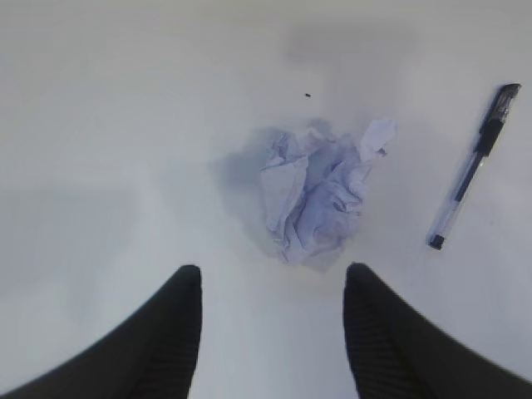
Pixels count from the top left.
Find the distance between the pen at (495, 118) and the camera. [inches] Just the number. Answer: 12.6
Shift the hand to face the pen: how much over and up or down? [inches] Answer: right by 6.9; up by 0.3
